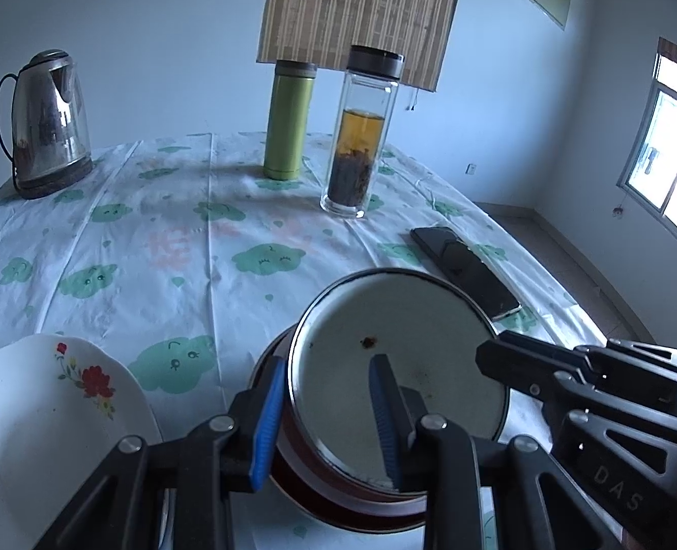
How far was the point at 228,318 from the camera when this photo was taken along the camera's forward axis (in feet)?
0.778

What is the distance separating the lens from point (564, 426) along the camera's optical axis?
70mm

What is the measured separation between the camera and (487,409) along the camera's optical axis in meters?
0.132

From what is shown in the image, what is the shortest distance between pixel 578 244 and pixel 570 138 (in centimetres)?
110.2

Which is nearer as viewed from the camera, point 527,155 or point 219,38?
point 219,38

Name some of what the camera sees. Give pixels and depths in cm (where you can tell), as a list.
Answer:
- glass tea bottle (363, 137)
- round enamel bowl (419, 345): 16.4 cm
- steel kettle (48, 126)
- green flask (287, 126): 41.1 cm

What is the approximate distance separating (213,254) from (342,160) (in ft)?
0.624

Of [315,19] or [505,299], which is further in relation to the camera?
[315,19]

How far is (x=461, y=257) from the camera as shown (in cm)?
36.9

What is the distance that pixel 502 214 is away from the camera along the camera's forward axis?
9.056ft

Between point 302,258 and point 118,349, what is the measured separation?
0.637 ft

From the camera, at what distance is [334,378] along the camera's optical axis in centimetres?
15.2

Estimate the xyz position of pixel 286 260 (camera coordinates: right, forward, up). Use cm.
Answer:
(-5.2, 30.7, 1.4)

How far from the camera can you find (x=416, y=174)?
1.978 feet

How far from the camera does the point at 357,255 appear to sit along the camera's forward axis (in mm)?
338

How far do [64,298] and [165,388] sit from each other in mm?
152

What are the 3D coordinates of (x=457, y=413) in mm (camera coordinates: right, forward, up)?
(62, 140, -71)
